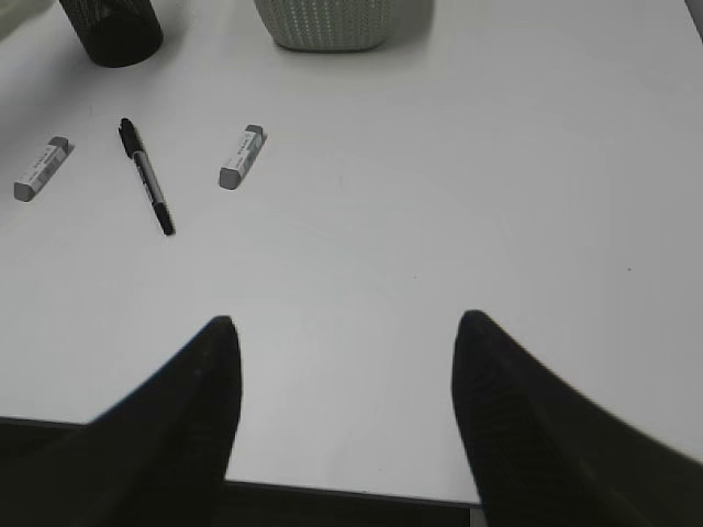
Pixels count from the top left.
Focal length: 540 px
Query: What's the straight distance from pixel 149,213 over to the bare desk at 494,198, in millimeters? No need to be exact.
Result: 269 millimetres
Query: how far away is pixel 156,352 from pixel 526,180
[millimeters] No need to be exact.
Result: 298 millimetres
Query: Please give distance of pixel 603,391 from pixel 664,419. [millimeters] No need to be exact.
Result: 35 millimetres
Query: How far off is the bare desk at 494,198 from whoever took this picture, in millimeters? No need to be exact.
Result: 413 millimetres
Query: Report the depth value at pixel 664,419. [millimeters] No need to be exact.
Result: 315 millimetres
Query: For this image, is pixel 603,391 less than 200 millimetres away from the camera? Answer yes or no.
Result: No
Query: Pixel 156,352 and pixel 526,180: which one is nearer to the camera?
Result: Pixel 156,352
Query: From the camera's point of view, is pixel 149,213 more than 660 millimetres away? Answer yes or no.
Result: No
